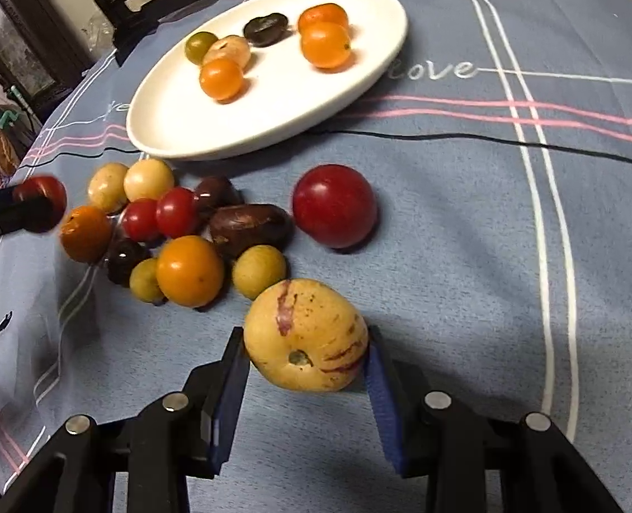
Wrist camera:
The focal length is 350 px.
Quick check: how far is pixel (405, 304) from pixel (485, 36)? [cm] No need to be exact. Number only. 22
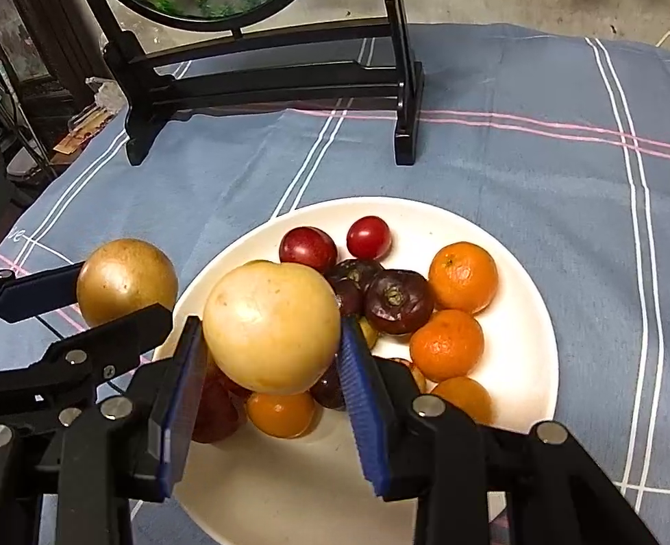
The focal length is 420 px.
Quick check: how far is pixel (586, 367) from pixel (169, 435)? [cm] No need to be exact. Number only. 25
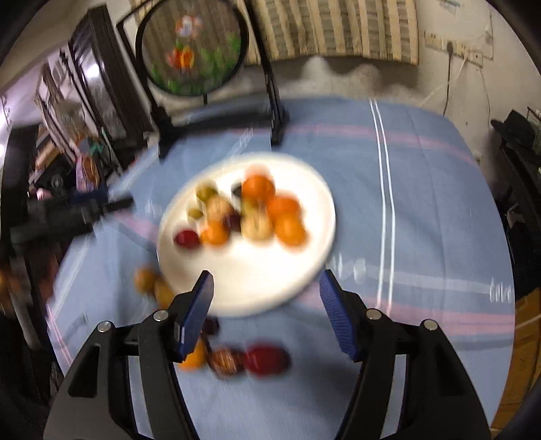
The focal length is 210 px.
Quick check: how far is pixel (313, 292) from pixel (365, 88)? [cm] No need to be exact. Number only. 101
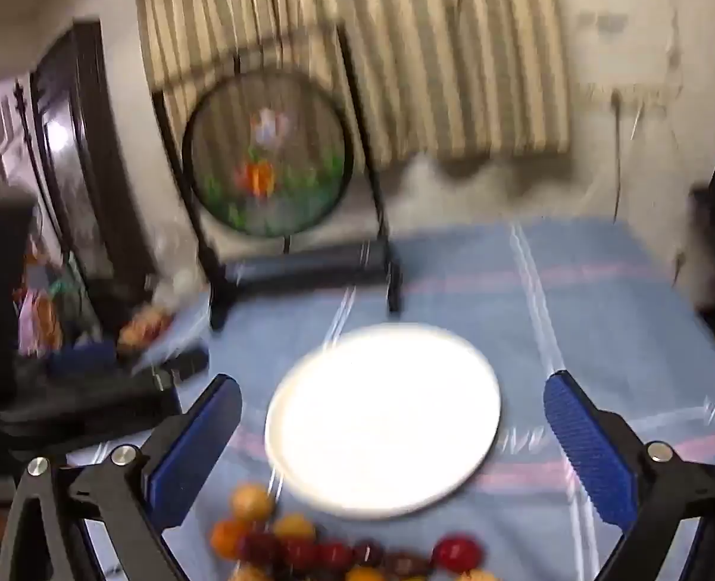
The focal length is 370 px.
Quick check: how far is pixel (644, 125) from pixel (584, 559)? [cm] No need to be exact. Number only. 130
